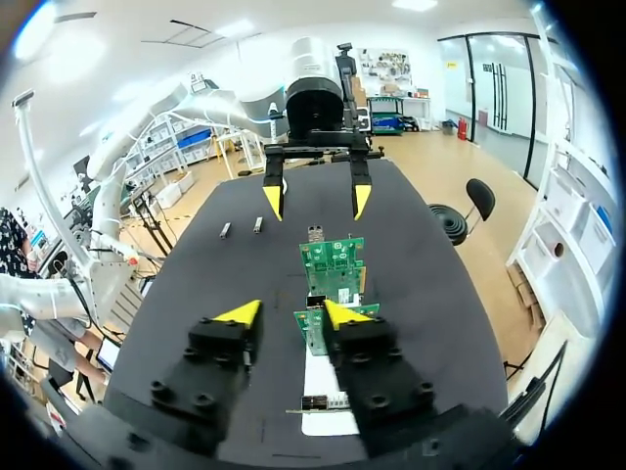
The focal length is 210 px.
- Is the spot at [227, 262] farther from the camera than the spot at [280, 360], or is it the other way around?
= spot at [227, 262]
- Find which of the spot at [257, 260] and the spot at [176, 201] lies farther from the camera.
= spot at [176, 201]
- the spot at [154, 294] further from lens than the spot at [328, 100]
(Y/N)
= Y.
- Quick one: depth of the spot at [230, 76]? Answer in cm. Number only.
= 281.2
